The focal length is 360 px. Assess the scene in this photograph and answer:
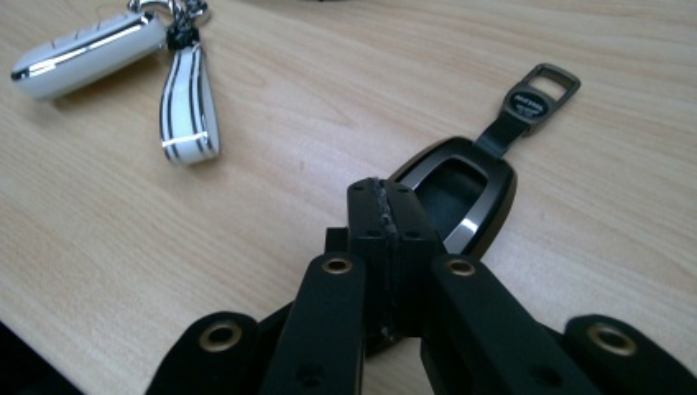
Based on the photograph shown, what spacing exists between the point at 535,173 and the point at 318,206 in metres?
0.087

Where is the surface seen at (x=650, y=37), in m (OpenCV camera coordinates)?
(0.150, -0.080, 0.177)

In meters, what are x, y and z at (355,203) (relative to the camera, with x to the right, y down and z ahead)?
(0.002, 0.002, 0.095)

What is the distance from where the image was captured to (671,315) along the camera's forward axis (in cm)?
11.6

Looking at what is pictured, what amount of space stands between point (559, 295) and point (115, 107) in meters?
0.202

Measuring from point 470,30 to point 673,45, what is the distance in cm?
9.6

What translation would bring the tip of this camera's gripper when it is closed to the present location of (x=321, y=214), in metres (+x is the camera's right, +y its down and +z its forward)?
(-0.019, 0.000, 0.024)

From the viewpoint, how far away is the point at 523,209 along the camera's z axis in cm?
13.5

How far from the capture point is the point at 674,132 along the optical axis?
149 mm

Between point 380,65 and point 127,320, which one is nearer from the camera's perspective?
point 127,320

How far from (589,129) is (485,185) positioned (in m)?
0.068

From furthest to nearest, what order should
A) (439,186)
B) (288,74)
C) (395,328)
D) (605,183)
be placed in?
(288,74) → (605,183) → (439,186) → (395,328)

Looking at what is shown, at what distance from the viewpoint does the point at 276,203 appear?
0.140 meters

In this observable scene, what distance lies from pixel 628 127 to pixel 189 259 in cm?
18.7

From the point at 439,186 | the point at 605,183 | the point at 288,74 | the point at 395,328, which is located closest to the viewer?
the point at 395,328

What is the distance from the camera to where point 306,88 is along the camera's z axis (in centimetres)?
16.9

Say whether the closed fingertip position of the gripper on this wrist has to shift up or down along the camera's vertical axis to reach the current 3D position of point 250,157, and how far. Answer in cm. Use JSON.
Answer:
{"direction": "up", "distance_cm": 2.3}

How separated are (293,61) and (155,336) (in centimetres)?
13.4

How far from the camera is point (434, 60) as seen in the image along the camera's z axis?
0.174m

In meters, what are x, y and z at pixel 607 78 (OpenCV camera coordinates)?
(0.121, -0.055, 0.165)

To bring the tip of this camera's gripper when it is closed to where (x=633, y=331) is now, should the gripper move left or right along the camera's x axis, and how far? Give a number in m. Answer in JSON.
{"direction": "right", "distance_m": 0.038}

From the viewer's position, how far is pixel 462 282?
0.224 feet

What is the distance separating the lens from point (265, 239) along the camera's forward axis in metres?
0.133

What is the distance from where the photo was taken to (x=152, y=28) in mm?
158

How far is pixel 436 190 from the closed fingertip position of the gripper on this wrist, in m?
0.022

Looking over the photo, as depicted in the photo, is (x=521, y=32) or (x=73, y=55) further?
(x=521, y=32)

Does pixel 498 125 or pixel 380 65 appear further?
pixel 380 65
